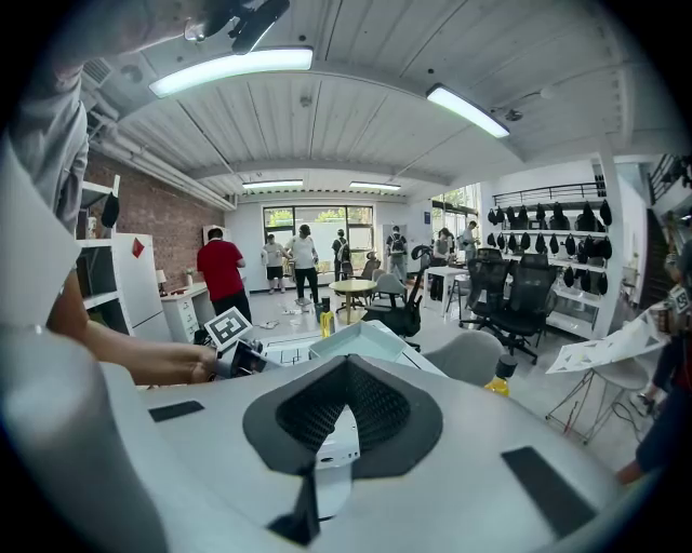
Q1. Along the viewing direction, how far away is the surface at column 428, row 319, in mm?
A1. 2496 mm

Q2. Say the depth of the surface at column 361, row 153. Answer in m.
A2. 2.560 m

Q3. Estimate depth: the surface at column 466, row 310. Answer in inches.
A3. 102.0 in

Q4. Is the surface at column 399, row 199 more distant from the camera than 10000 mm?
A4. Nope

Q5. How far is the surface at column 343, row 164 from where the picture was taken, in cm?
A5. 279.6 cm

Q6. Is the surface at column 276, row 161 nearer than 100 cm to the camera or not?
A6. Nope

